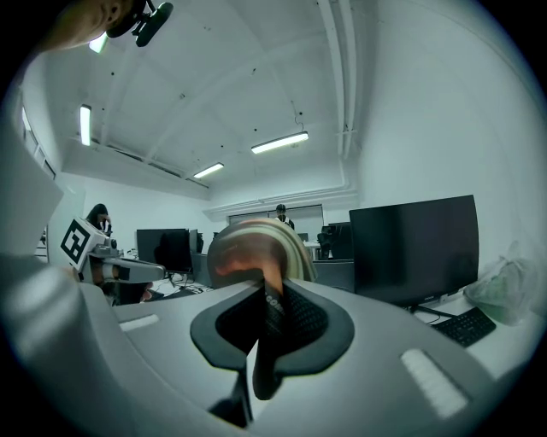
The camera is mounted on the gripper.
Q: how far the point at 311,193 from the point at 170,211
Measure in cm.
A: approx 435.0cm
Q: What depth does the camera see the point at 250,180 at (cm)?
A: It's roughly 410.5cm from the lens.
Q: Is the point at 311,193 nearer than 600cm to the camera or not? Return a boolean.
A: true
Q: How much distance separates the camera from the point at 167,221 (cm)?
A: Maybe 335.6cm.
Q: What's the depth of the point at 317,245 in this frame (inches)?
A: About 110.0in.
